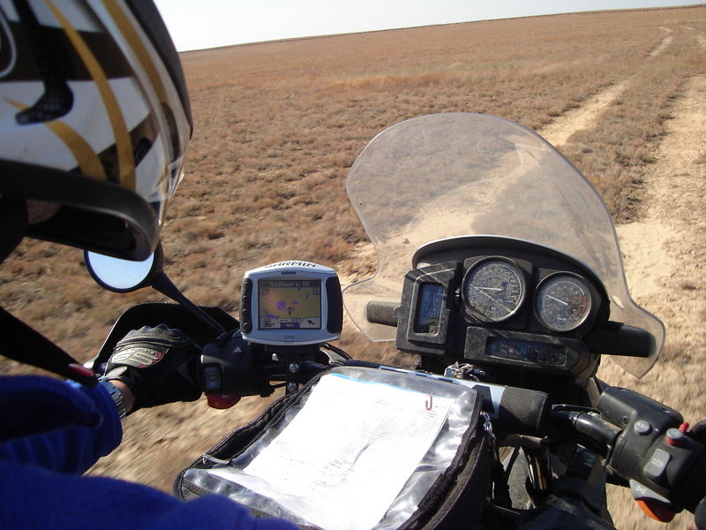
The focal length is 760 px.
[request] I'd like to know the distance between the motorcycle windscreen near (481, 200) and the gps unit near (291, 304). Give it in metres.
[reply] 0.29m or so.
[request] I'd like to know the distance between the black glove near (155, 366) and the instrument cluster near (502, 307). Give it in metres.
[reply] 0.44m or so.
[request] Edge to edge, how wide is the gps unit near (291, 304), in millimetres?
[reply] It's about 128mm across.
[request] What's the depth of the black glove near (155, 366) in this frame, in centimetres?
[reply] Around 96cm.
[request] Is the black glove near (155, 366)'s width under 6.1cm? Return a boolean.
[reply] false
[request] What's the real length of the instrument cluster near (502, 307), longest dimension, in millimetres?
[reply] It's about 248mm long.
